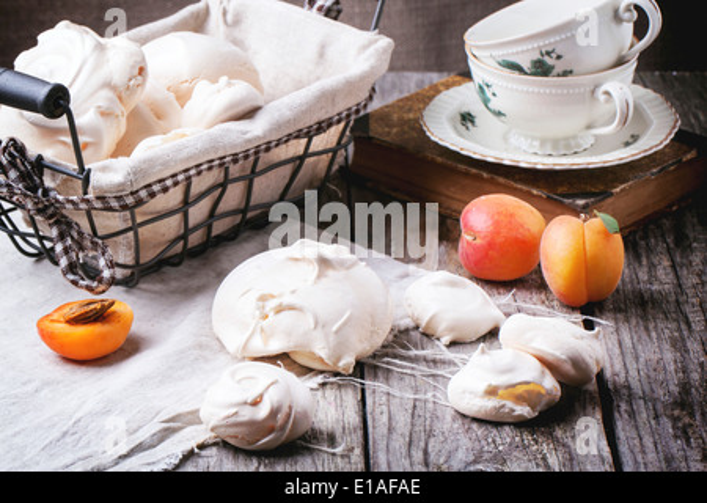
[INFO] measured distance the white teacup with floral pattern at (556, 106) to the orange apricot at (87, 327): 30.5 centimeters
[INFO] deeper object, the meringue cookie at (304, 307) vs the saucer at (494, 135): the saucer
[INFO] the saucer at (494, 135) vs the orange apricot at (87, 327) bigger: the saucer
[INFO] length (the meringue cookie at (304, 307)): 8.9 centimeters
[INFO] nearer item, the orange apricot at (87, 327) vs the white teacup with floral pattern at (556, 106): the orange apricot
